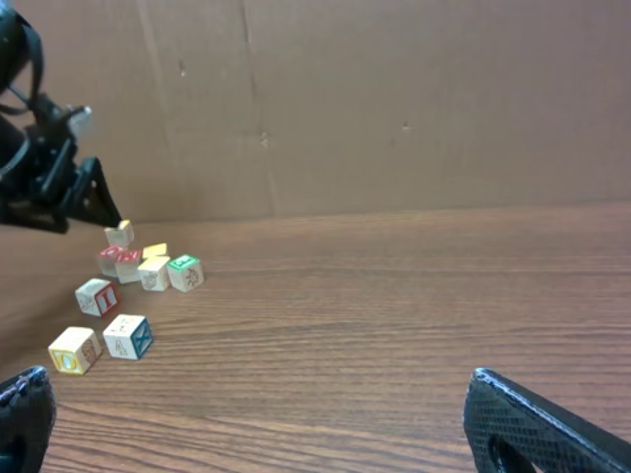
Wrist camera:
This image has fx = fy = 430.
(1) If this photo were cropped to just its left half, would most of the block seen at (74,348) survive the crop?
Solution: yes
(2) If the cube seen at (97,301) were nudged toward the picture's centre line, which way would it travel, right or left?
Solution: right
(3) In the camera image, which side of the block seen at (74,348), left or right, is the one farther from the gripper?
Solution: left
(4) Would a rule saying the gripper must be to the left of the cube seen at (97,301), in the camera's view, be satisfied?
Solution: no
